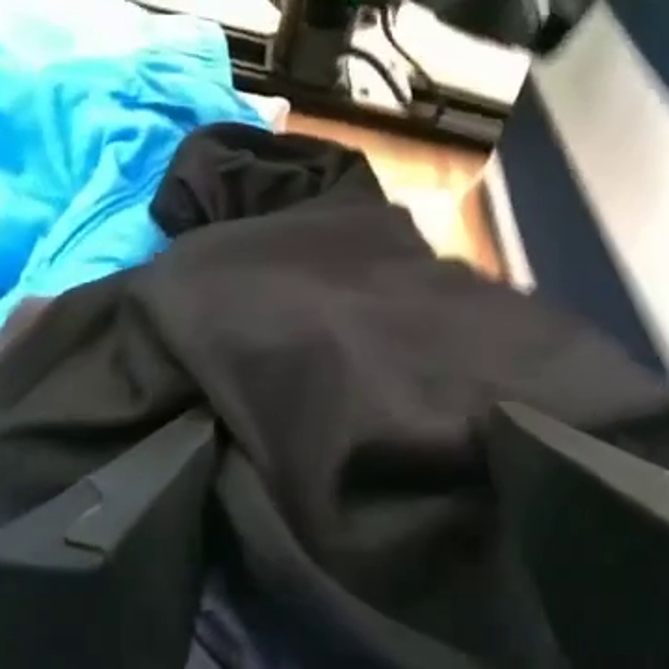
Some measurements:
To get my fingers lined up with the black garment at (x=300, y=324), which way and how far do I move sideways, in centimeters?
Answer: left 1.1 centimeters
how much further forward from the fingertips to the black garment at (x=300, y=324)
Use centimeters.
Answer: 3.5 centimeters
